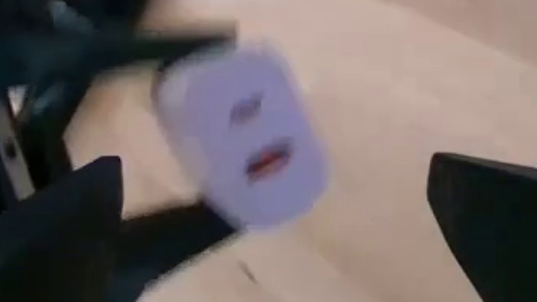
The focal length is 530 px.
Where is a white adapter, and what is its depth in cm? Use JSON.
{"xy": [229, 106], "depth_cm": 13.0}
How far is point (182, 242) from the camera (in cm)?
15.3
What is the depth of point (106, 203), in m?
0.095
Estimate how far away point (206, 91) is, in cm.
12.9
